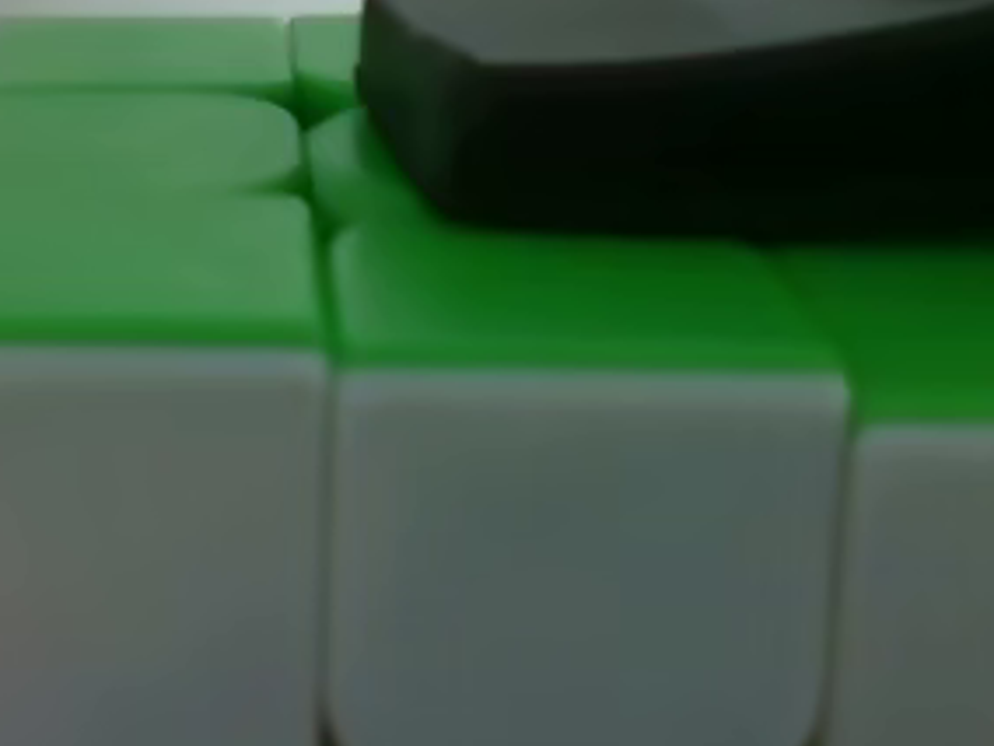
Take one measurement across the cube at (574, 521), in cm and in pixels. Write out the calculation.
Real size ≈ 1.8 cm
Opposite edges: (334, 521), (834, 521)
Apparent size = 834 − 334 = 500 px
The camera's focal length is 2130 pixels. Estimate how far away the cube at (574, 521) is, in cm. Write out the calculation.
Distance from the camera = focal length × real size / apparent size = 2130 × 1.8 / 500 = 7.7 cm
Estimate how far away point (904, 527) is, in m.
0.076
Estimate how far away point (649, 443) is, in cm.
7.5
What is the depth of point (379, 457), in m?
0.075
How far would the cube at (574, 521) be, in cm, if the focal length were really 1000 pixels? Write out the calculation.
Distance from the camera = focal length × real size / apparent size = 1000 × 1.8 / 500 = 3.6 cm
